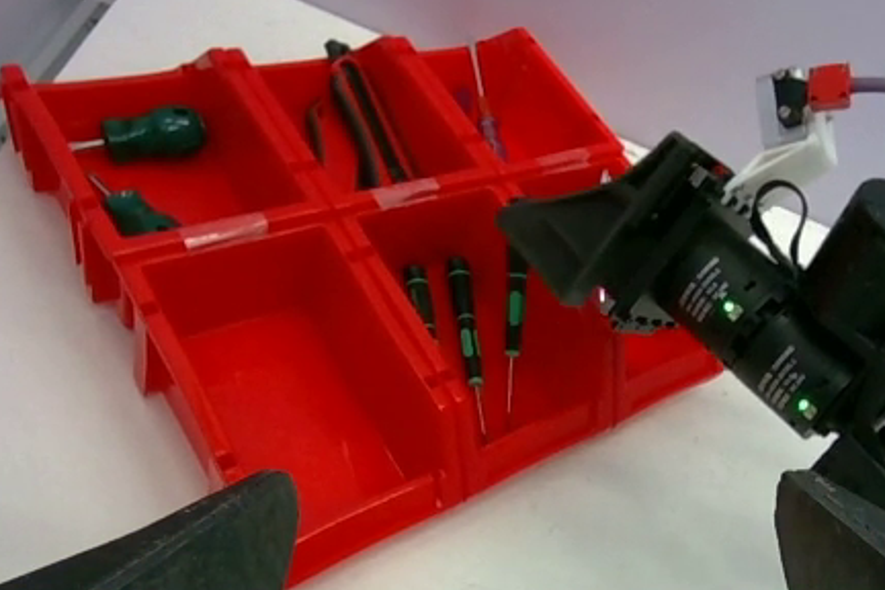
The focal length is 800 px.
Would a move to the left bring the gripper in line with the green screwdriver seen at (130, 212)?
Yes
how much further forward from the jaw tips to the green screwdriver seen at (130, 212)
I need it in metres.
0.288 metres
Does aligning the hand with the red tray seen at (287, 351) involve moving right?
No
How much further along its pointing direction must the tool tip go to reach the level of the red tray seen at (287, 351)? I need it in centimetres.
24.5 centimetres
